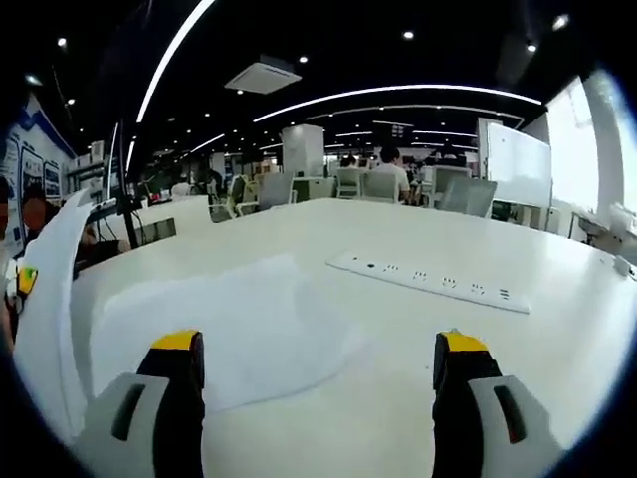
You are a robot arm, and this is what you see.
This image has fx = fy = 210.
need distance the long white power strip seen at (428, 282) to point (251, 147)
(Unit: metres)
5.94m
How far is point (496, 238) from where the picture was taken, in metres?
0.39m
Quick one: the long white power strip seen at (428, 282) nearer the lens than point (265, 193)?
Yes
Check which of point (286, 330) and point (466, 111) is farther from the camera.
Point (466, 111)
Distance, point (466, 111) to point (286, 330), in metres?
5.96m
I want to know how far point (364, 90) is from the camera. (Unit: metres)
3.24m
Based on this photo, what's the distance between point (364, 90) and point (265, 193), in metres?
2.92m
